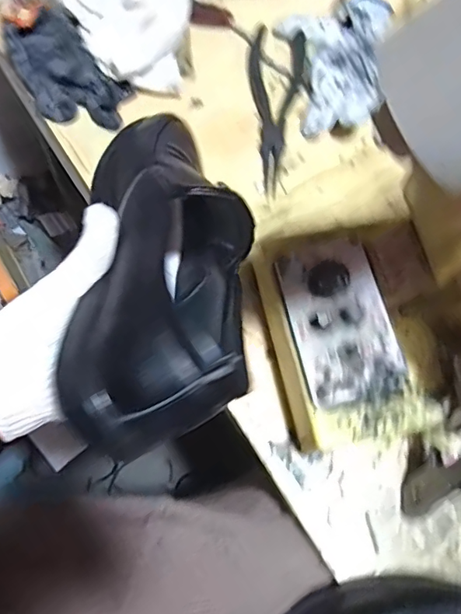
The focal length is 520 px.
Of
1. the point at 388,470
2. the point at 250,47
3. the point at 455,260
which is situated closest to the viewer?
the point at 455,260

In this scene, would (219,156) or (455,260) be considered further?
(219,156)

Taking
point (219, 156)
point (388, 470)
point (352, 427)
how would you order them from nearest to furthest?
1. point (352, 427)
2. point (388, 470)
3. point (219, 156)

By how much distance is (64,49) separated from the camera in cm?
49.5

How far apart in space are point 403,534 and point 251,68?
46.0cm

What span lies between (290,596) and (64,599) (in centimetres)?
15.9

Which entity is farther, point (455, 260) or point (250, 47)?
point (250, 47)

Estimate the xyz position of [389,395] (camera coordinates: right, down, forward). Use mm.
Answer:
(113, 63, 373)

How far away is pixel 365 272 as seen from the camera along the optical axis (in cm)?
38.2

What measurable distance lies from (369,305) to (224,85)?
29.9 centimetres

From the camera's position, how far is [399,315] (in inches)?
15.80

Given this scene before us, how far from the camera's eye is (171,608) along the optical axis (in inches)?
14.40

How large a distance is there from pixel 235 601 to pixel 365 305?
9.22 inches

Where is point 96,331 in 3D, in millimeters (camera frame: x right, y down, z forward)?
(-72, 13, 274)

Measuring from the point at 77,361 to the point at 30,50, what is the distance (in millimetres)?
376

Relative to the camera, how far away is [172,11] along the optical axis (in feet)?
1.706

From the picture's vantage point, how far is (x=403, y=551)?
0.390 meters

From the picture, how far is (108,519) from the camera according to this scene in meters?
0.377

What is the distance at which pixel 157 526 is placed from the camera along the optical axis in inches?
15.17

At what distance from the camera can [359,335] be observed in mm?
364

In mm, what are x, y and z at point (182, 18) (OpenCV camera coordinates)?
(-49, -293, 525)

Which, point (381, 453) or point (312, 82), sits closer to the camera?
point (381, 453)
